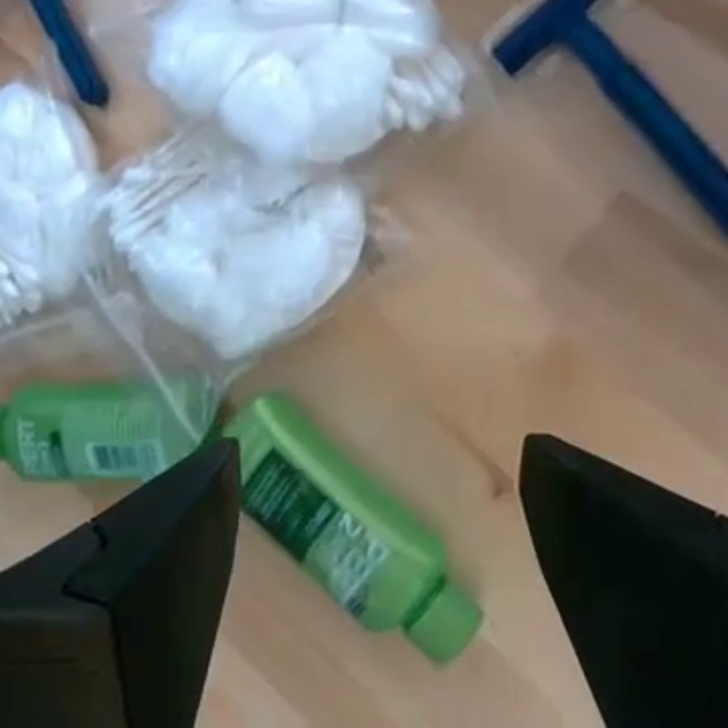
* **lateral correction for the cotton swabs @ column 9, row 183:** left
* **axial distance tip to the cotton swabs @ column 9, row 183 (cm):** 15.2
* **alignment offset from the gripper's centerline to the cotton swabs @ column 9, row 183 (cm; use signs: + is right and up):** (-12.9, 3.3)
